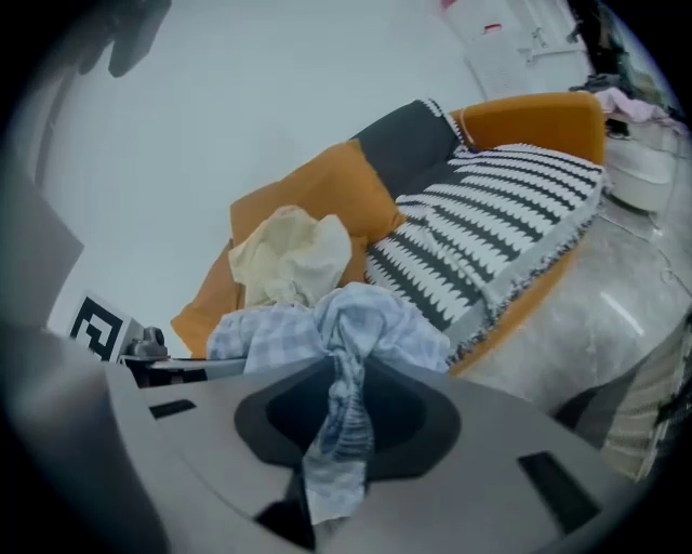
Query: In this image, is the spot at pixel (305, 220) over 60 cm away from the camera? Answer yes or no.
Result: no
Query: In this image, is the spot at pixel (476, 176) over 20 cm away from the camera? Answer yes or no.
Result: yes
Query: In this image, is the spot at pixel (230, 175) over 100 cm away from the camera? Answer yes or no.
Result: no
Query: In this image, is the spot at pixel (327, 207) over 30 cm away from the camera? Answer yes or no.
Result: yes
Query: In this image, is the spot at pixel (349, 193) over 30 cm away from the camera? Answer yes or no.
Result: yes
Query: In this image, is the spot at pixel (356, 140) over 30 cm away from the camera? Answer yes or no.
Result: yes
